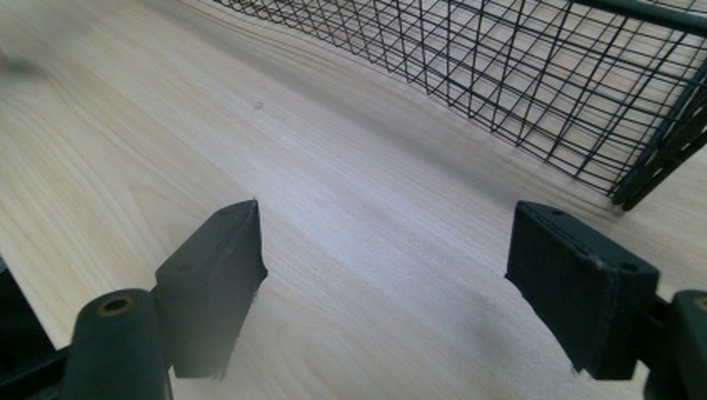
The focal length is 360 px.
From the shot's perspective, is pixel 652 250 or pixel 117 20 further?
pixel 117 20

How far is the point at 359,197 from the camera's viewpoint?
0.548 feet

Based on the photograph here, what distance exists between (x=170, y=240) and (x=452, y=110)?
0.502 ft

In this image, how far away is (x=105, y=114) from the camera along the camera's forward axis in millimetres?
234

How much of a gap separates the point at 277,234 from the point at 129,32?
225 mm

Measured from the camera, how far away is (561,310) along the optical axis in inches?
3.16

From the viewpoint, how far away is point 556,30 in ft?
0.626

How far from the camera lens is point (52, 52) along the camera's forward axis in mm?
284

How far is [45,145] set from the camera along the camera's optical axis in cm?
23.1

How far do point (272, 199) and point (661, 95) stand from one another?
0.599ft

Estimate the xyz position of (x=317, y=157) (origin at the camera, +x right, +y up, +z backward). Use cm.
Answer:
(-1.8, 2.1, -18.3)

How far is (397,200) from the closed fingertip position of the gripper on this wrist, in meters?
0.052

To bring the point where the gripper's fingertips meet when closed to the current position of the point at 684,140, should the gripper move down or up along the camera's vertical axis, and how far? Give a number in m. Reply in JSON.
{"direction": "up", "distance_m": 0.023}

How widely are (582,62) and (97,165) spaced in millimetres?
271

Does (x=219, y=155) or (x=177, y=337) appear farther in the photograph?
(x=219, y=155)

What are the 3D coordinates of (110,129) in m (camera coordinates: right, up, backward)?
(-0.152, 0.044, -0.226)

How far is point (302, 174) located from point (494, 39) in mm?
126

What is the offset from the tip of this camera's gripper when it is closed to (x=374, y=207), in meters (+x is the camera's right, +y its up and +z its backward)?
(0.001, 0.003, -0.051)

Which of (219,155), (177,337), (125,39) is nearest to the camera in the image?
(177,337)

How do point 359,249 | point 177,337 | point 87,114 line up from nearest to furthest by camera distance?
point 177,337 → point 359,249 → point 87,114

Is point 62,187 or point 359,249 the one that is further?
point 62,187

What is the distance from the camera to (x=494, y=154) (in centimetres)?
16.4

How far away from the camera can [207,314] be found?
67 millimetres

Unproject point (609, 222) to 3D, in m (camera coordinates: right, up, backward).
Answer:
(0.100, -0.009, -0.141)

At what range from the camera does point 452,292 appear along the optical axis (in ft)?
0.458

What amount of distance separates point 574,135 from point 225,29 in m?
0.226

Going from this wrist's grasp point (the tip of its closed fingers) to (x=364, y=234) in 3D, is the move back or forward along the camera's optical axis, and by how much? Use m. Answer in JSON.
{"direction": "forward", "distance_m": 0.045}
